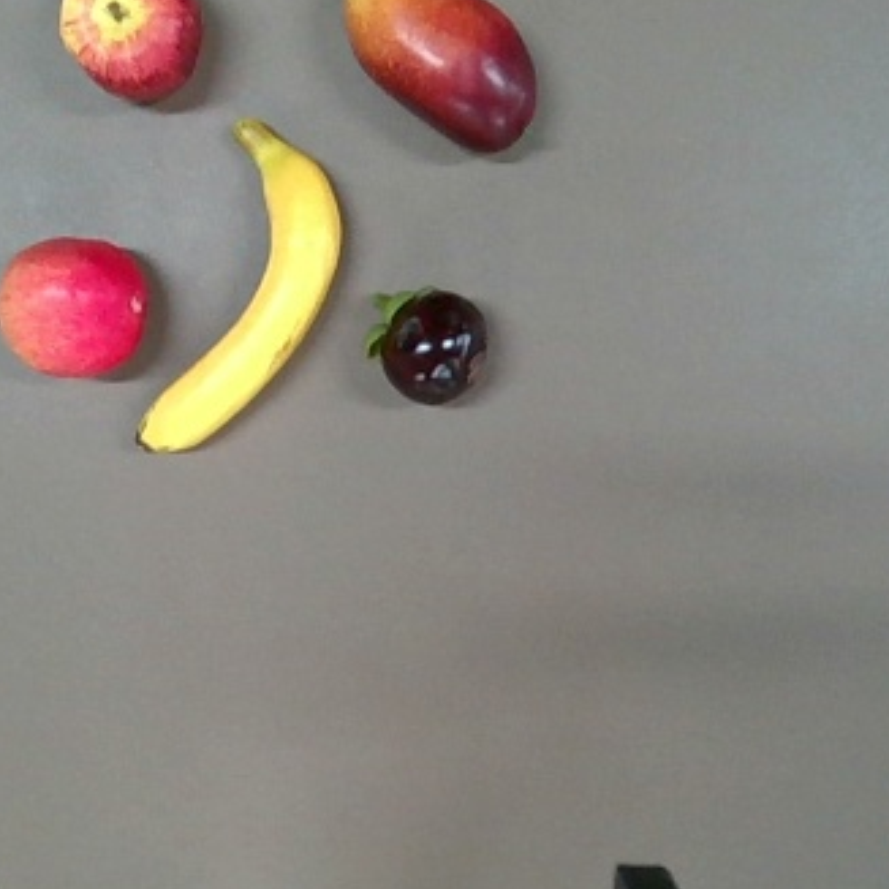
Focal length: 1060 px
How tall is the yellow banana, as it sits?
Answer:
About 0.037m
